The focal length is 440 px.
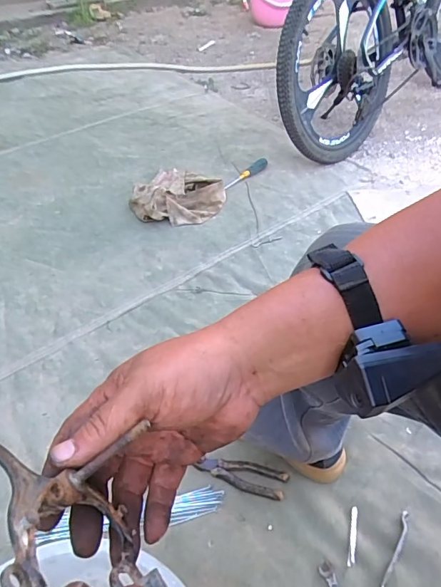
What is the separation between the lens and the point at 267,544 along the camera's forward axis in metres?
0.66

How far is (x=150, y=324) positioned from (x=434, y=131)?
1.25 metres

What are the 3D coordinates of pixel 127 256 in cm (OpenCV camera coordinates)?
(-23.7, -9.4, 112.7)

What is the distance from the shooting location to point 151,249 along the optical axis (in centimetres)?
115.4

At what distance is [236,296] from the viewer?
102.6 cm

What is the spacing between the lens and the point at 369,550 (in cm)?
64.9

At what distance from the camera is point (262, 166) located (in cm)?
139.3

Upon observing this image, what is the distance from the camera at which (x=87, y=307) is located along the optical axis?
98.2 centimetres

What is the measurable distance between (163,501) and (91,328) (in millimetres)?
704

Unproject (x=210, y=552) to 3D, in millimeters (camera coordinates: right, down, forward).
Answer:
(-14, 378, 643)

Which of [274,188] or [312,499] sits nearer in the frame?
[312,499]

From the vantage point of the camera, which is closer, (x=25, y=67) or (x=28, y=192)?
(x=28, y=192)

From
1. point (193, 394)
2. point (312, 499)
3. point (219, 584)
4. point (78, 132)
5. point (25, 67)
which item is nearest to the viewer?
point (193, 394)

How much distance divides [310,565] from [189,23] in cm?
267.7

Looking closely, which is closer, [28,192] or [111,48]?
[28,192]

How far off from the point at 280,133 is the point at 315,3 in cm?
51.2

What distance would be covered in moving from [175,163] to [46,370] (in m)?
0.84

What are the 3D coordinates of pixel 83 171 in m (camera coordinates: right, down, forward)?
(-0.427, -0.381, 1.374)

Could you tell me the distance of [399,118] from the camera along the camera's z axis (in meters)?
1.58

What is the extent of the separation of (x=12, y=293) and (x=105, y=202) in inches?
15.72

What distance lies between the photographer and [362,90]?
4.007 ft

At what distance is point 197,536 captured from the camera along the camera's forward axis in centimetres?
65.5

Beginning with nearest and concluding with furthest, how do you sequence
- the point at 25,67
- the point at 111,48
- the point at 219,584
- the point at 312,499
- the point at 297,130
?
the point at 219,584, the point at 312,499, the point at 297,130, the point at 25,67, the point at 111,48
